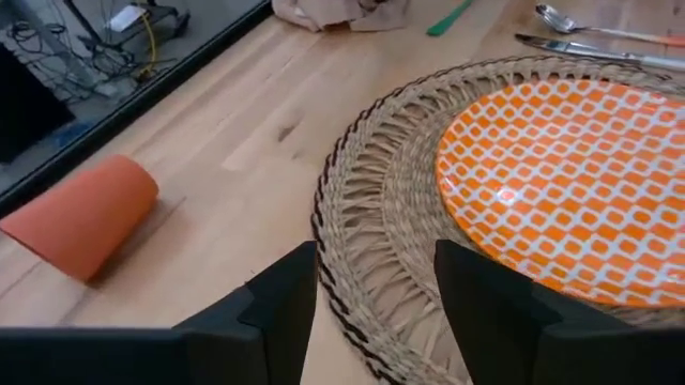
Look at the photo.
### which way does the spoon located at x=562, y=25 need to move to get to the round wicker placemat located at x=381, y=219? left or right?
Left.

### Given the knife located at x=567, y=47, is the round wicker placemat located at x=381, y=219 down or up from it in the picture?
Down.

### To close up the space between the gripper and the knife located at x=567, y=47, which way should the gripper move sideways?
Right.

### Considering only the image's vertical axis, to reach the spoon located at x=562, y=25, which way does the round wicker placemat located at x=381, y=219 need to move?
Up.

